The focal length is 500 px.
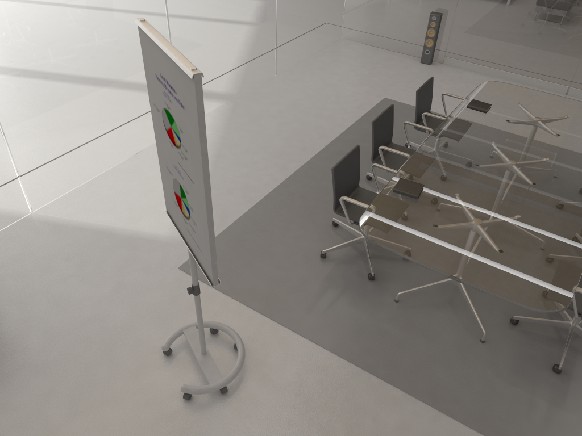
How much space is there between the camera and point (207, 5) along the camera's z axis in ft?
17.4

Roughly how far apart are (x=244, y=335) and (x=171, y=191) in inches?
52.1

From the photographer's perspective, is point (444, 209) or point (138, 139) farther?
point (138, 139)

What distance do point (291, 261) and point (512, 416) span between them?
187 cm

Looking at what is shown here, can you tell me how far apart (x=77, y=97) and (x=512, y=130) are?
12.4ft

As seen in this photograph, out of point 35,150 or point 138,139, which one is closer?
point 35,150

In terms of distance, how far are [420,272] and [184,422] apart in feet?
6.88

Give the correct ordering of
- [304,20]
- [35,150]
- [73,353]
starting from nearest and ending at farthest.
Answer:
[73,353] → [35,150] → [304,20]

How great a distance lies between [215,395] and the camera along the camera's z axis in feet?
10.2

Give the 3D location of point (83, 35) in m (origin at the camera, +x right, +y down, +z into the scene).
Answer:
(-1.73, -1.52, 4.20)

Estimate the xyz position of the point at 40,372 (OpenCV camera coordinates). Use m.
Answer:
(-1.58, 0.98, 3.18)

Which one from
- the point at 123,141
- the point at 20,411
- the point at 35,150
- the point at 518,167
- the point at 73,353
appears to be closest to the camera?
the point at 20,411

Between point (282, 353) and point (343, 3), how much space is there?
6.15 meters

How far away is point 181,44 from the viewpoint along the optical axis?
17.0 feet

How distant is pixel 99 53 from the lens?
440 centimetres

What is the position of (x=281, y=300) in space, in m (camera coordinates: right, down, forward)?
(-0.07, 0.61, 3.72)

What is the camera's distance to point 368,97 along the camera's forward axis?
6.46m

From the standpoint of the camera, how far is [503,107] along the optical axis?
15.5 ft

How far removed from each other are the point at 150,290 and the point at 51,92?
1.87 metres

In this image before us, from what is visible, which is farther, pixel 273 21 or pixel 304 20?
pixel 304 20

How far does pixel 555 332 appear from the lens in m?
3.56

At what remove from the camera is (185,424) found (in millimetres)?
2944

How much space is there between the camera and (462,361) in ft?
11.0
